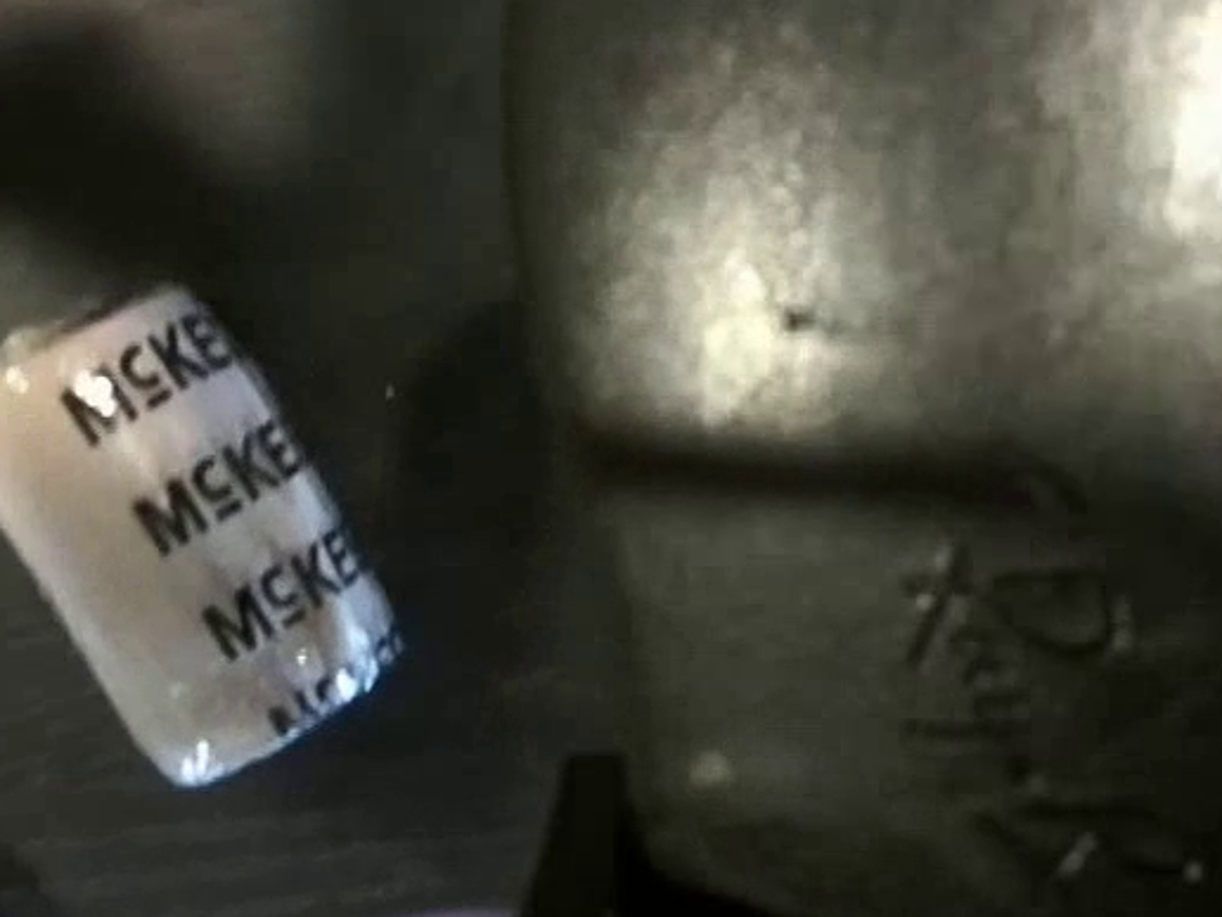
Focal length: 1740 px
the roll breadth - 5.0cm.
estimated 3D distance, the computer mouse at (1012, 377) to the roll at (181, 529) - 19.5cm.
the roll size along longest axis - 7.9cm.
